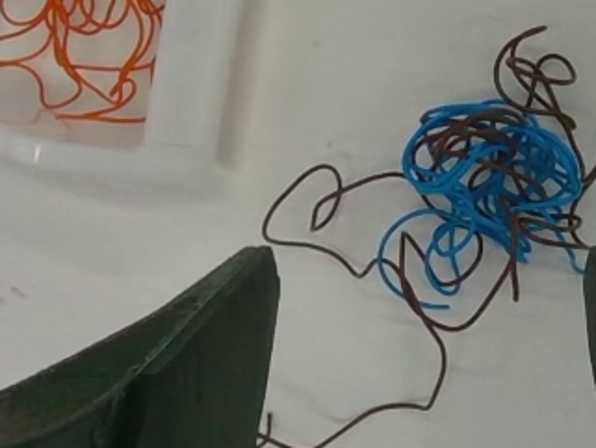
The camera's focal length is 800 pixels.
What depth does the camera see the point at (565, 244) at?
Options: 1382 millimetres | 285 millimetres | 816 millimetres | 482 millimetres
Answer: 285 millimetres
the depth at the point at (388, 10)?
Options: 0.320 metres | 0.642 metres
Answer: 0.320 metres
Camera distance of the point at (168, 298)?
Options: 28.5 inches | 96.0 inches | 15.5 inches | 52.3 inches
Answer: 15.5 inches
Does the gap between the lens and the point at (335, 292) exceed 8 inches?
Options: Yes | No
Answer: Yes
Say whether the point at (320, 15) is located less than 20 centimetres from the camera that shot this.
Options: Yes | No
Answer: No
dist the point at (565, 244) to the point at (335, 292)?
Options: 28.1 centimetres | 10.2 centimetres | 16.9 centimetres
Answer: 10.2 centimetres
